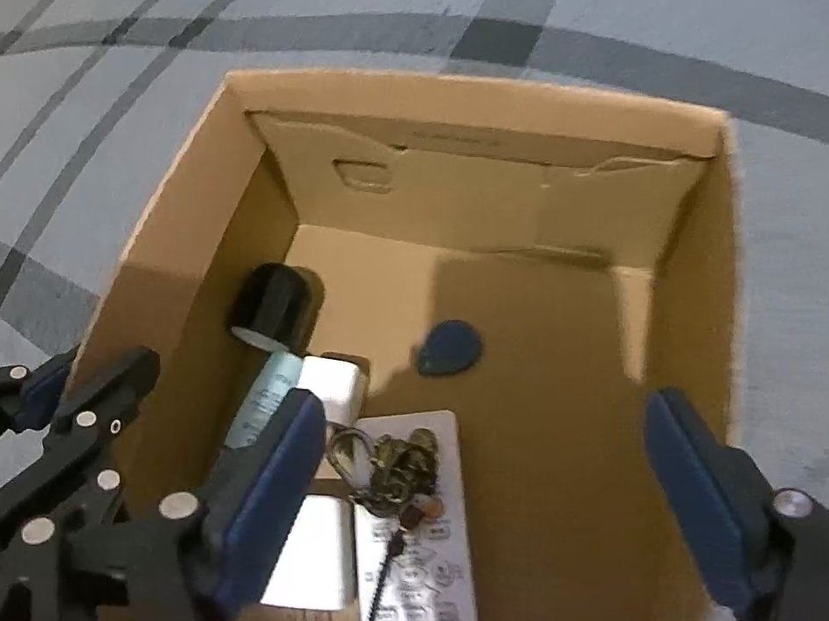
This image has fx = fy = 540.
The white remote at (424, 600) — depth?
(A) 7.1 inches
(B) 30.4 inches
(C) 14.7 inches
A
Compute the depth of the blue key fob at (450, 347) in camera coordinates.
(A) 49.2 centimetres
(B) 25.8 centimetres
B
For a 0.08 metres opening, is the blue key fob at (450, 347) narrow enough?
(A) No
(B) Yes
B
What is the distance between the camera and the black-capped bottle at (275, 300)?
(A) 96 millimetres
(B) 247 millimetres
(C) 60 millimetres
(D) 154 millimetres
B
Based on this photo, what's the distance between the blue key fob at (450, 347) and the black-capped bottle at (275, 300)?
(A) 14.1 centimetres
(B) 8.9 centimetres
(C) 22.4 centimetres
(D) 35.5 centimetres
B
